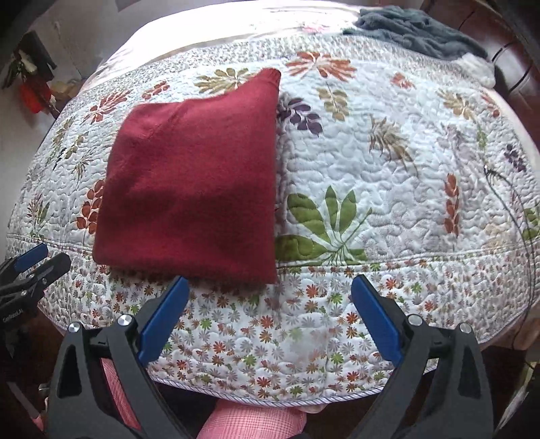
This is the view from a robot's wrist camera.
[request] I'd like to know which is nearer the camera: the floral quilt located at 387,162 or the point at 214,243.
[reply] point at 214,243
